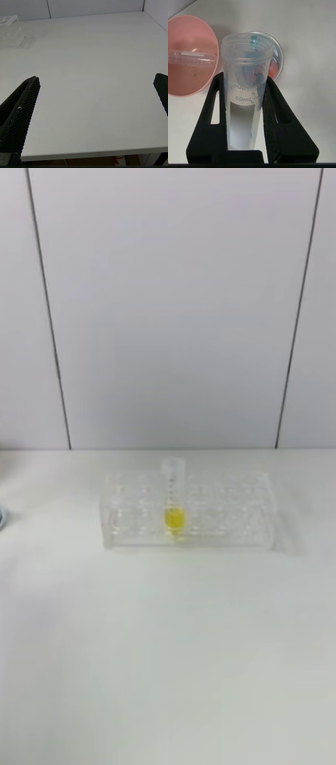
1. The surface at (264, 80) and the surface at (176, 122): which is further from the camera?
The surface at (176, 122).
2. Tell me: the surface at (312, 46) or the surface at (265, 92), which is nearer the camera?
The surface at (265, 92).
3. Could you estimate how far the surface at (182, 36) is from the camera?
About 11.7 inches.
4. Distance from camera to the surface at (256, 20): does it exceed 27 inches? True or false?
False.
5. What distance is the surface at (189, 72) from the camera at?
About 12.7 inches.
